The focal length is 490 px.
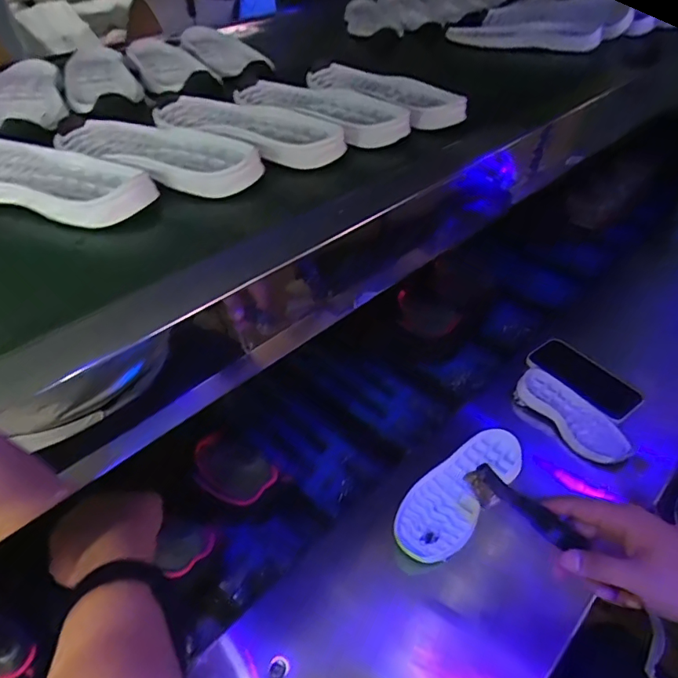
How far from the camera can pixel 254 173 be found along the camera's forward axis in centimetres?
45.7

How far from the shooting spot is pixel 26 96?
63.7 centimetres

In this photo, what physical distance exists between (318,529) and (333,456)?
0.100 meters

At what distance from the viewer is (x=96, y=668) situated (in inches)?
10.41

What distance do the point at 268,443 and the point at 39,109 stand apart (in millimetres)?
522

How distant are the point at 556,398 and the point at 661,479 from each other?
0.153 m

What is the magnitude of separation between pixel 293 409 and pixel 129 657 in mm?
463

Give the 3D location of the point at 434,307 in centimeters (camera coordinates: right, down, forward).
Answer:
(15.7, -5.2, 81.1)

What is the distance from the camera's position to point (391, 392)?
77.5cm

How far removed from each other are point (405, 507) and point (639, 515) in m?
0.244

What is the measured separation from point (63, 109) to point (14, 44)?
5.574 ft

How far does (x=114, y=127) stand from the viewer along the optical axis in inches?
21.71

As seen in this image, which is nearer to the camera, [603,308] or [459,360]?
[459,360]

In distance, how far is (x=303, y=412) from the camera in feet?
2.395

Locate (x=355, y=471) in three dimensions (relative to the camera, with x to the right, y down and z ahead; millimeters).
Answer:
(23, 181, 671)

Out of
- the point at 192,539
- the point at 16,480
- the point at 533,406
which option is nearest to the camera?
the point at 16,480

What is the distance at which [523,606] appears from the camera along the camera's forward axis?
56.9 cm

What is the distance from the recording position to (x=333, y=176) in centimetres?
49.5

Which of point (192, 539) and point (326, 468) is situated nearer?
point (192, 539)

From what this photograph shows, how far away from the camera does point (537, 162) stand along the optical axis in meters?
1.181

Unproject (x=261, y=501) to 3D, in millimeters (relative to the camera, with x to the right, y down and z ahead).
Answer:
(-97, 205, 619)

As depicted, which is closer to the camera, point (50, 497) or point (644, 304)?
point (50, 497)

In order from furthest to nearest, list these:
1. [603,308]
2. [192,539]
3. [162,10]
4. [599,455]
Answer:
[162,10] > [603,308] > [599,455] > [192,539]
